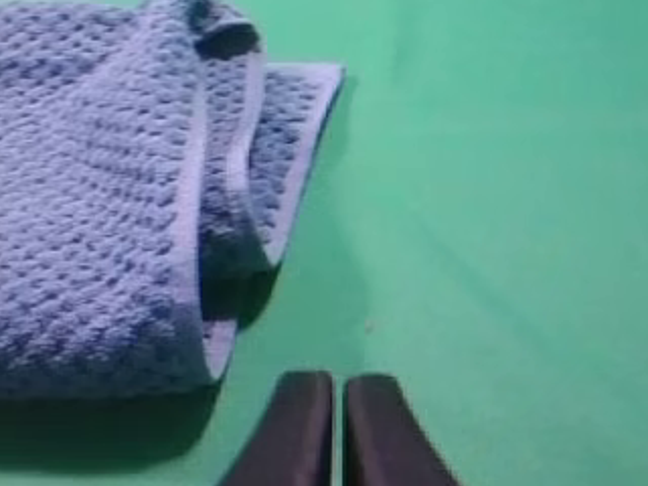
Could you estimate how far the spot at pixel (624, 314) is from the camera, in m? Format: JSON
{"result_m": 0.338}
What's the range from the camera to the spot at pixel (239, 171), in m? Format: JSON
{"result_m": 0.327}
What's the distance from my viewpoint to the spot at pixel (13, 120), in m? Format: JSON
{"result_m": 0.402}
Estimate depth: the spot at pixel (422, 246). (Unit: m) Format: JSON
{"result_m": 0.363}
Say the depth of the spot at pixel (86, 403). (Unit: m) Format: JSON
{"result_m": 0.314}
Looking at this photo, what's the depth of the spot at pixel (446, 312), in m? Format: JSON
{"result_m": 0.340}
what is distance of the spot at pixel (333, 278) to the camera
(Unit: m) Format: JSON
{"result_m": 0.352}
